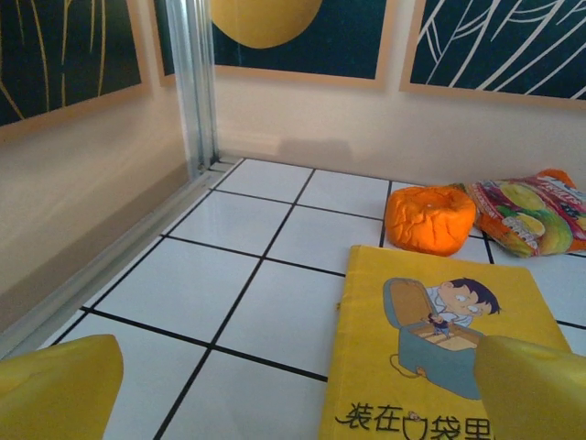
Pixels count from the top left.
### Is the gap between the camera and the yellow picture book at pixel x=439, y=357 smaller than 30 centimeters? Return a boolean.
True

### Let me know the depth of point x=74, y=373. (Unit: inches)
Around 2.9 inches

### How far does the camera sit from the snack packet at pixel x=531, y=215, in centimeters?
Around 33.8 centimeters

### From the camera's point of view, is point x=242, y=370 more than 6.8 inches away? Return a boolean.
True

